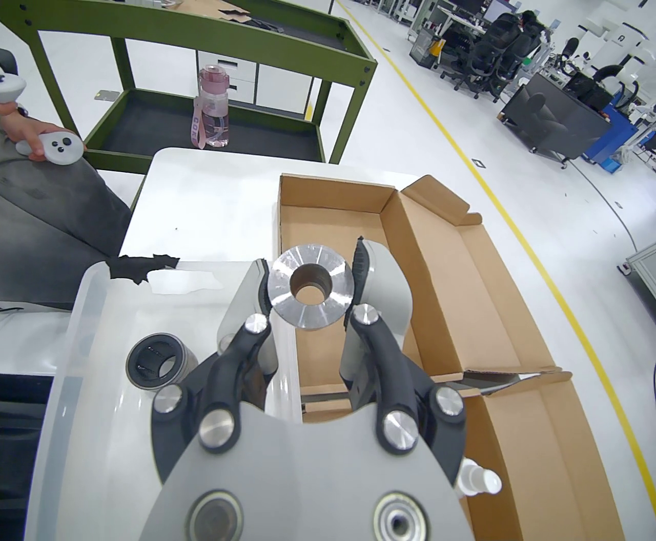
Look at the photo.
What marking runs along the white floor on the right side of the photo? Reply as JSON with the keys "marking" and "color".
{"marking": "line", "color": "yellow"}
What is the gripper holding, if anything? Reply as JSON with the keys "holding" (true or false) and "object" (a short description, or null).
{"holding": true, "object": "silver metal ring"}
Camera-to-spot at pixel (x=304, y=191) range? I need it in cm.
42.7 cm
What's farther from the viewpoint: the spot @ (x=140, y=265) or the spot at pixel (x=381, y=349)?
the spot @ (x=140, y=265)
How far is it from the black bushing @ (x=160, y=360) over to the spot @ (x=140, y=265)? I need it in cm.
11.3 cm
The black bushing @ (x=160, y=360) or the spot at pixel (x=467, y=132), which one's closer?
the black bushing @ (x=160, y=360)
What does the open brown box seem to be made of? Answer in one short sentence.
It seems to be made of cardboard.
